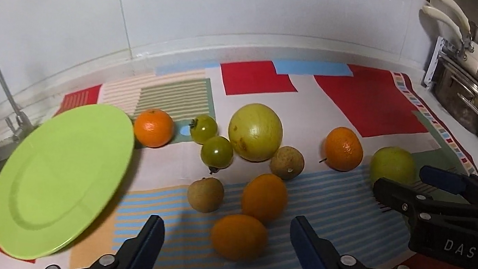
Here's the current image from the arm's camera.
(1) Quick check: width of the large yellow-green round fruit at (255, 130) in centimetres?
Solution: 4.6 centimetres
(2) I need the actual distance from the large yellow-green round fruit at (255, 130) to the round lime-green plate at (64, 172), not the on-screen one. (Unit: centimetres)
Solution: 20.7 centimetres
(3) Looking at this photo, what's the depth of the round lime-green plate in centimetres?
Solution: 18.3 centimetres
